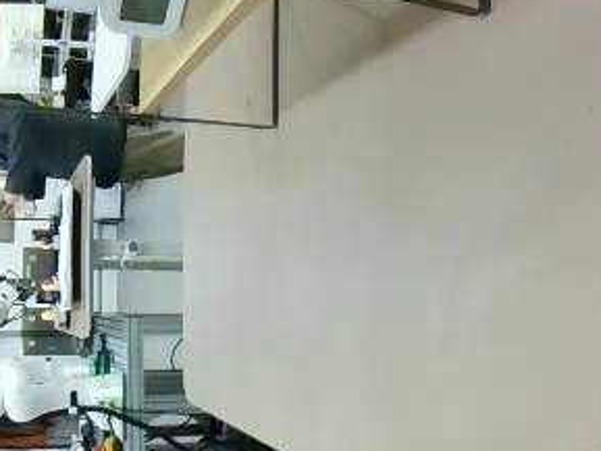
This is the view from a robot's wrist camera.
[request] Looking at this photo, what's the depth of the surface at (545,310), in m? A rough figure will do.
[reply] 0.44 m
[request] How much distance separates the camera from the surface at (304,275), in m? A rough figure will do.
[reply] 0.78 m
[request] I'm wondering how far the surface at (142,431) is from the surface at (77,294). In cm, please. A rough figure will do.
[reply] 50 cm
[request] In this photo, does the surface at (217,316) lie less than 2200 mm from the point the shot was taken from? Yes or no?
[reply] yes
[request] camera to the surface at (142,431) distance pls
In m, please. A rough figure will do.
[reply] 2.34 m
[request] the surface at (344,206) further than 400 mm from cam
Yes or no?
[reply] yes
